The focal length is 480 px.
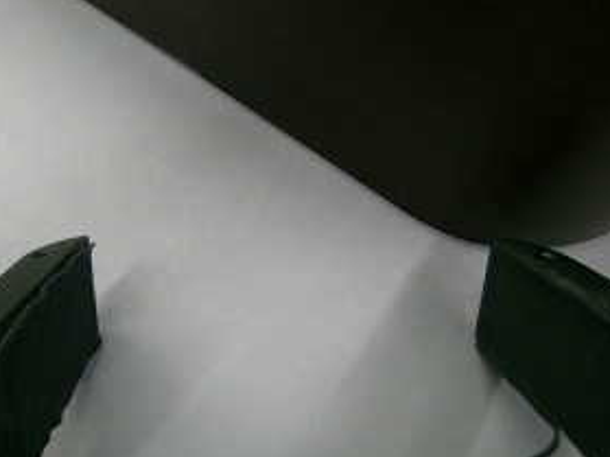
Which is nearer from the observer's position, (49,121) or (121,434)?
(121,434)

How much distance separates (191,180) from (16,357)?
2.70 inches

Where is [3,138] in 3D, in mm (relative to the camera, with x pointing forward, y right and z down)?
(118, -81, -24)

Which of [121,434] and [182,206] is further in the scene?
[182,206]

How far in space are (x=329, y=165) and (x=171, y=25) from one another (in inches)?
2.26

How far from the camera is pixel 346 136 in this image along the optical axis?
0.11 m

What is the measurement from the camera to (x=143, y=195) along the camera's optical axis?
0.12 metres

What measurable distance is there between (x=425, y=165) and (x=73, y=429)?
9.0cm

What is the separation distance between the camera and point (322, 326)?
104mm

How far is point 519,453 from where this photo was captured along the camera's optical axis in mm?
94

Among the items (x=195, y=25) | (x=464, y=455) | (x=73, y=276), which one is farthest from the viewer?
(x=195, y=25)

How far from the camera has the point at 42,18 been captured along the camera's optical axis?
14.1 centimetres

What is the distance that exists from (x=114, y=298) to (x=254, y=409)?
39mm

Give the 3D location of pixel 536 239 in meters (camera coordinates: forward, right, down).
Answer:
(0.113, 0.051, 0.003)

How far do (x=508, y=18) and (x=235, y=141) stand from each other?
0.07 metres

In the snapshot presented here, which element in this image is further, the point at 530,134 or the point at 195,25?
the point at 195,25

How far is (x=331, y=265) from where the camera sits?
111 mm

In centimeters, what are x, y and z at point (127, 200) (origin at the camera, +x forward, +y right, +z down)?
(11.4, -4.4, -0.7)

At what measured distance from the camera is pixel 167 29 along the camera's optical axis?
0.13 metres

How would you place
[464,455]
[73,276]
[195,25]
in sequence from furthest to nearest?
[195,25] → [464,455] → [73,276]

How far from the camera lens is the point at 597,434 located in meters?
0.07

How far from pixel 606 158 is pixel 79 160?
114 millimetres

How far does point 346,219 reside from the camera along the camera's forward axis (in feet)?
0.39
